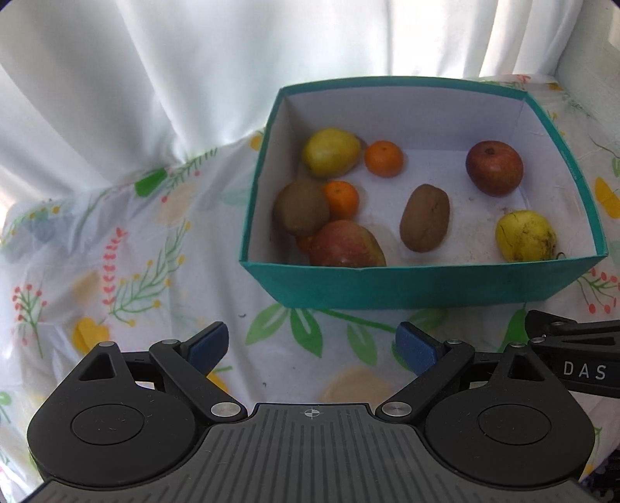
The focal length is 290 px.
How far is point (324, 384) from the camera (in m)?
0.241
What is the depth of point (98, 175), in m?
0.343
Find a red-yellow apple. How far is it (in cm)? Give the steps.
Location: (345, 246)
Opposite edges: (309, 242), (379, 244)
Span in pixels = sqrt((379 - 309)^2 + (244 - 242)^2) = 70 px
Physical span: about 5.7 cm
Distance = focal length * physical span / span in pixels = 290 * 5.7 / 70 = 23.6 cm
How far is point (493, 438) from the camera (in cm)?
4.3
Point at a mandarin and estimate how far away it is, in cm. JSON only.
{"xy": [341, 199], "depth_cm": 28.0}
